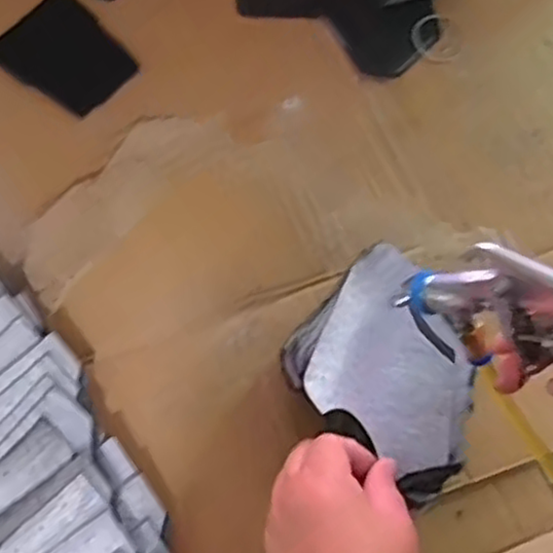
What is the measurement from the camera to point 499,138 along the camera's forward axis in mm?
639

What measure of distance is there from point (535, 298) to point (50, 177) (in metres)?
0.41

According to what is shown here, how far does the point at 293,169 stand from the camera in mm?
614

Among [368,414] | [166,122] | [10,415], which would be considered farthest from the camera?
[166,122]

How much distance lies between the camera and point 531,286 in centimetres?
38.9

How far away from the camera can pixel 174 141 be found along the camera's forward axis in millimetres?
606

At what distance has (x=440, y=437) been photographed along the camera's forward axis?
47.8 cm

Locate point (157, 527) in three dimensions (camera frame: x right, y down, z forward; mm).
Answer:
(-84, 176, 515)

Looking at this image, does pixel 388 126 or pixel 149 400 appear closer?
pixel 149 400

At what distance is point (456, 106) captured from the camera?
0.64m

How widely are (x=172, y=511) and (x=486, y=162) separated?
1.274 ft

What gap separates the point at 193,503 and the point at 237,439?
0.06 m

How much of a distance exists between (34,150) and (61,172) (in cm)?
3.1

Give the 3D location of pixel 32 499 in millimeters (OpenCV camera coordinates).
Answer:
(-171, 156, 503)

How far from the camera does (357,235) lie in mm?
611

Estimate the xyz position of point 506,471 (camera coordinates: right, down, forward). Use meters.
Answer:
(0.169, 0.143, 0.563)

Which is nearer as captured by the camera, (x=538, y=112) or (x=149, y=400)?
(x=149, y=400)

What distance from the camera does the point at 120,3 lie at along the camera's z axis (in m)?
0.66

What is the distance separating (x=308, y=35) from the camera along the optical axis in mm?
644

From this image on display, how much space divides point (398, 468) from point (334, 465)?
64mm

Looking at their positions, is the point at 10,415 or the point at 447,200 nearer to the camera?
the point at 10,415

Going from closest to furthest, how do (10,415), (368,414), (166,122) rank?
(368,414) → (10,415) → (166,122)

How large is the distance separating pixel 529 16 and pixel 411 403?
1.319ft
